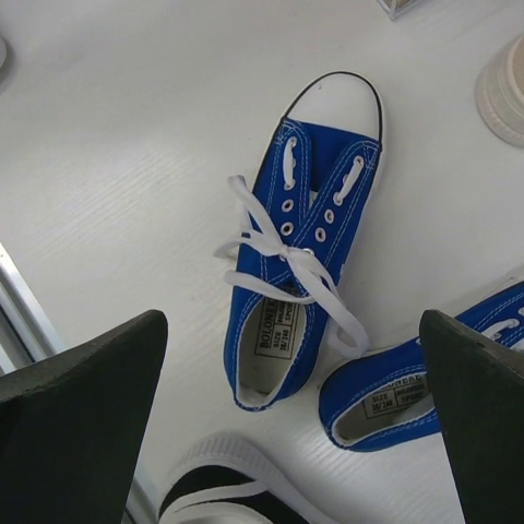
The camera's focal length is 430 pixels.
To separate the black-and-white sneaker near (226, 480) from the blue shoe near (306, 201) by inserting the gripper between them, on which side of the black-and-white sneaker does it enter in the image, right or left?
(1) right
(2) left
Answer: 1
Pushing the black-and-white sneaker over toward the blue shoe: right or left, camera view?
(1) right
(2) left
Answer: 1
If you push the white sole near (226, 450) sideways from its left side, as seen from the camera, does it move toward the gripper or away from the gripper?
(1) away from the gripper
(2) toward the gripper
Answer: 2
